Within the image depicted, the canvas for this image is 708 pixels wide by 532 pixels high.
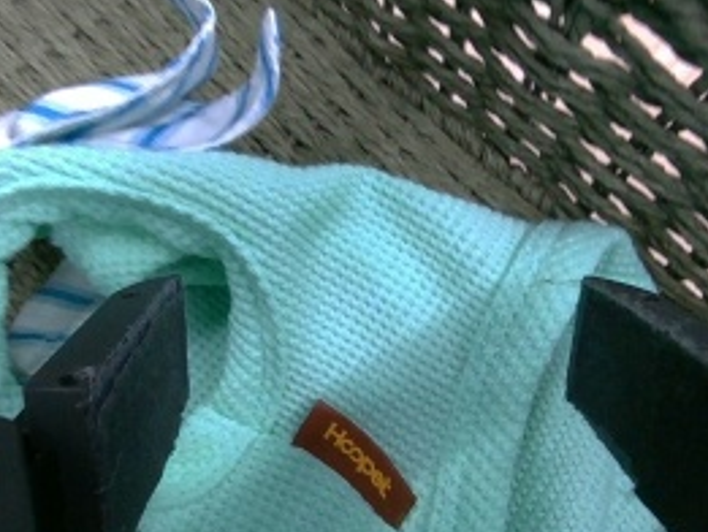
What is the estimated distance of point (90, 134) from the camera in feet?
0.427

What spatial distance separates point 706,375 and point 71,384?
0.075m

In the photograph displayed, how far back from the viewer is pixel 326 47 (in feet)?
0.618

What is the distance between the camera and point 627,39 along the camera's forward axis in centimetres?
11.5

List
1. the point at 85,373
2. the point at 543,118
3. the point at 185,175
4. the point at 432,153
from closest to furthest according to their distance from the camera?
the point at 85,373
the point at 185,175
the point at 543,118
the point at 432,153

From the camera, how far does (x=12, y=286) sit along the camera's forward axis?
0.156 m

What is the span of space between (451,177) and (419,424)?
3.05 inches

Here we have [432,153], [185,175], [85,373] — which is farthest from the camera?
[432,153]

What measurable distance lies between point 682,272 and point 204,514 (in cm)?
13.0

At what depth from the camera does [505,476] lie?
132mm

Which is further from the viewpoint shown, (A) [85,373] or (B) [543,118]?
(B) [543,118]

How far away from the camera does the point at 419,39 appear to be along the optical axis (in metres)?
0.164

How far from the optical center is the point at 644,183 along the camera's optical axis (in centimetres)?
14.0

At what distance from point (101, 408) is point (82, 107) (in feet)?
0.282

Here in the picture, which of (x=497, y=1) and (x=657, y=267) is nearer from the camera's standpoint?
(x=497, y=1)

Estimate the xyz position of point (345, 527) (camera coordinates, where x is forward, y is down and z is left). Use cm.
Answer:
(13.1, 5.9, 0.2)

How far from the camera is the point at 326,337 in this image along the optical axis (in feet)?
0.436

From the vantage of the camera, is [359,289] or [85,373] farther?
[359,289]

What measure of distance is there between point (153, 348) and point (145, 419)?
1.0 cm

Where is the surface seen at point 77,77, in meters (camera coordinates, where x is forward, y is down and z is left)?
(0.180, -0.059, 0.086)

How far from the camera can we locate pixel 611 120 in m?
0.134

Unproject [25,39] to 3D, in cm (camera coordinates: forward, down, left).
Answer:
(18.3, -7.2, 10.4)
